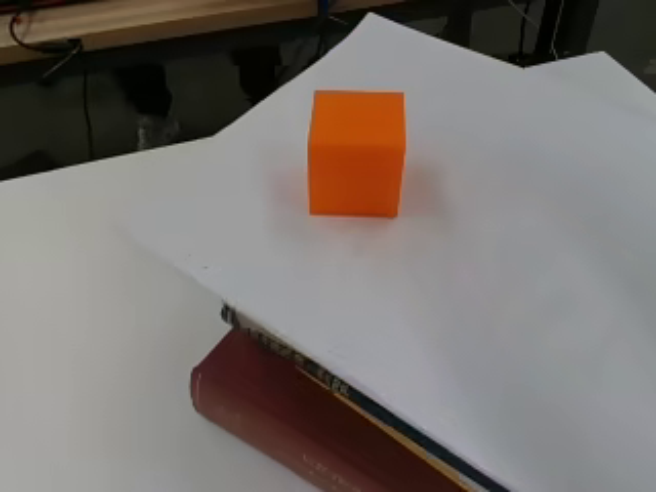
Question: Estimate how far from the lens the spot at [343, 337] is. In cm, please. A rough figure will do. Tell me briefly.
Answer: That's 24 cm.

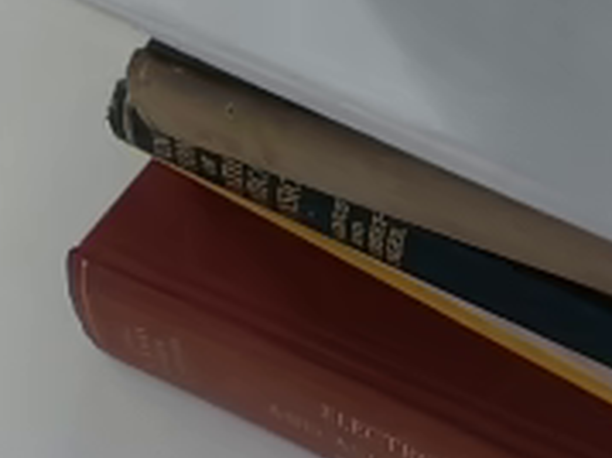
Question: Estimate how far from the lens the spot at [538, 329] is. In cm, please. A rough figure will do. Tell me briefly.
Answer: That's 23 cm.

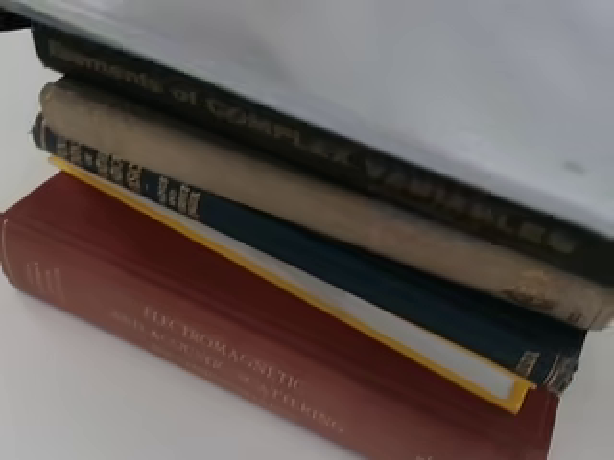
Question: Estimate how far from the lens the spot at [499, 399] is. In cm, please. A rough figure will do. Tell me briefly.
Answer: That's 21 cm.

